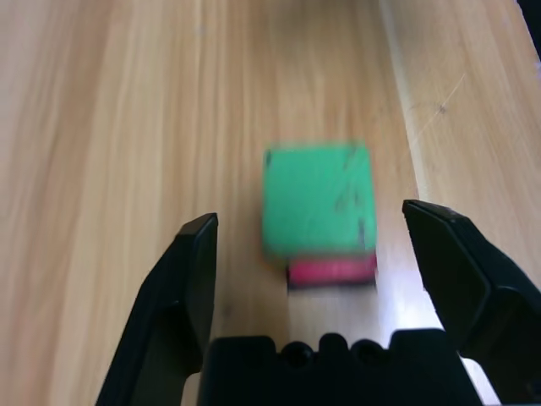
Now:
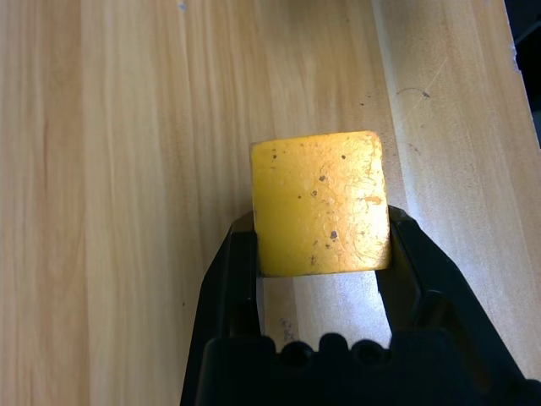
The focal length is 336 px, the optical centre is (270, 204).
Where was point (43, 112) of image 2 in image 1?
[55, 124]
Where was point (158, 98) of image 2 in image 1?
[165, 112]
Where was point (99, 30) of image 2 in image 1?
[118, 52]
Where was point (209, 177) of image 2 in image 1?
[207, 189]
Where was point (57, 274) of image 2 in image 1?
[37, 283]
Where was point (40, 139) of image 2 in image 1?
[47, 148]
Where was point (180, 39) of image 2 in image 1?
[193, 60]
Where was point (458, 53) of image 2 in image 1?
[477, 70]
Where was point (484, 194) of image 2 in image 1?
[517, 215]
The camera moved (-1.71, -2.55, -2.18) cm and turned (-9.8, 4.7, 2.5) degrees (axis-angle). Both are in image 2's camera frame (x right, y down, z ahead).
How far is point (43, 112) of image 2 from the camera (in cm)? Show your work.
In image 1: (55, 124)
Lens distortion: small
Corrected for the turn = (55, 124) rotated by (9.8, -4.7, -2.5) degrees = (-6, 64)
Disparity in x = -6 - 43 = -49 px
Pixels from centre = -6 - 270 = -276 px
Depth = (focal length · move right - pixels from centre · move ahead) / disparity = (336 · (-1.71) - (-276) · (-2.18)) / (-49) = (-574.56 - 601.68) / (-49) = -1176.24 / (-49) = 24.0 cm
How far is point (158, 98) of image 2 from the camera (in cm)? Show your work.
In image 1: (165, 112)
Lens distortion: small
Corrected for the turn = (165, 112) rotated by (9.8, -4.7, -2.5) degrees = (120, 48)
Disparity in y = 48 - 98 = -50 px
Pixels from centre = 48 - 204 = -156 px
Depth = (focal length · move down - pixels from centre · move ahead) / disparity = (336 · (-2.55) - (-156) · (-2.18)) / (-50) = (-856.8 - 340.08) / (-50) = -1196.88 / (-50) = 23.9 cm
